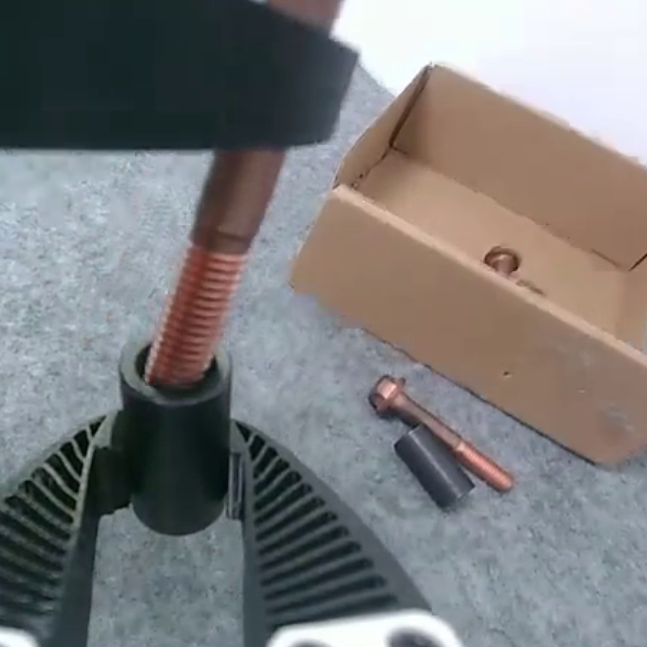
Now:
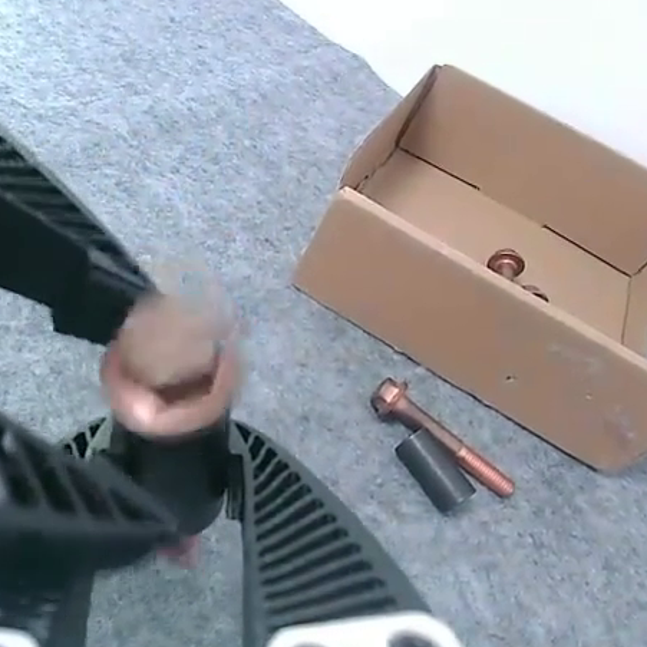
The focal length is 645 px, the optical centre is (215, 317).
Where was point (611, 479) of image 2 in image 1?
[610, 473]
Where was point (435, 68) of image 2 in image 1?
[427, 69]
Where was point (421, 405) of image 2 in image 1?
[418, 401]
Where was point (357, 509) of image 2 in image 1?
[357, 506]
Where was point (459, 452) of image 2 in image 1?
[458, 447]
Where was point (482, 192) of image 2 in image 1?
[478, 192]
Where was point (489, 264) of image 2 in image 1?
[486, 260]
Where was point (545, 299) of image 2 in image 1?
[541, 294]
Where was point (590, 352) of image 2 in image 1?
[586, 345]
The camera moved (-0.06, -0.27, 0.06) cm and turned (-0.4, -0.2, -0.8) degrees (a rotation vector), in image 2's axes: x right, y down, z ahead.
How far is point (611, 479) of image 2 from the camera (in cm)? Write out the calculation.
In image 1: (610, 473)
Lens distortion: small
With the camera's turn undone = (610, 473) rotated by (0.4, 0.2, 0.8) degrees = (610, 474)
Disparity in y = 474 - 479 = -5 px, too small to triangulate
Depth ~ 32.5 cm
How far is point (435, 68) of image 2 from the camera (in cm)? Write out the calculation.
In image 1: (427, 69)
Lens distortion: small
With the camera's turn undone = (427, 69) rotated by (0.4, 0.2, 0.8) degrees = (434, 67)
Disparity in x = 434 - 435 = -1 px, too small to triangulate
Depth ~ 42.1 cm
